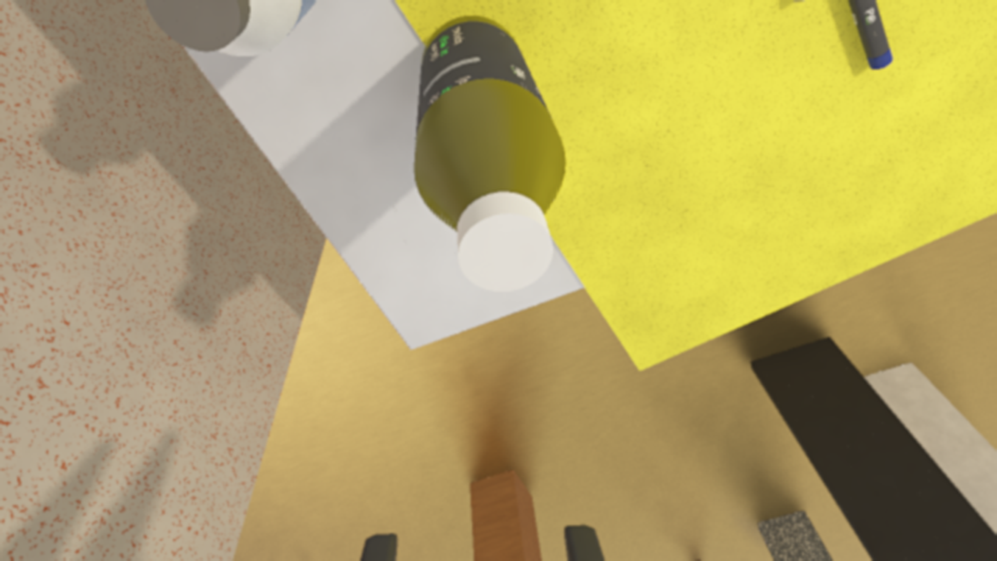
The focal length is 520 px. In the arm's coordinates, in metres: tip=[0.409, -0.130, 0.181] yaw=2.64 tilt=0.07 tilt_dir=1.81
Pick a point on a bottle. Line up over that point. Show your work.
Bottle: at (486, 151)
Spot straight below the gripper: (460, 233)
Error right in the image ≈ 0.010 m
Error up in the image ≈ 0.041 m
Image right, in the arm's axes = (cos(yaw), sin(yaw)) = (cos(2.64), sin(2.64)) = (-0.877, 0.481)
Image up, in the arm's axes = (-sin(yaw), cos(yaw)) = (-0.481, -0.877)
Move = error right × image right + error up × image up = 0.010 × (-0.877, 0.481) + 0.041 × (-0.481, -0.877) = (-0.028, -0.031) m
Goal = tip + move = (0.409, -0.130) + (-0.028, -0.031) = (0.381, -0.161) m
Length of the move = √((-0.028)² + (-0.031)²) = 0.042 m
Lined up already (within 0.02 m)? 0.042 ≥ 0.02, so no
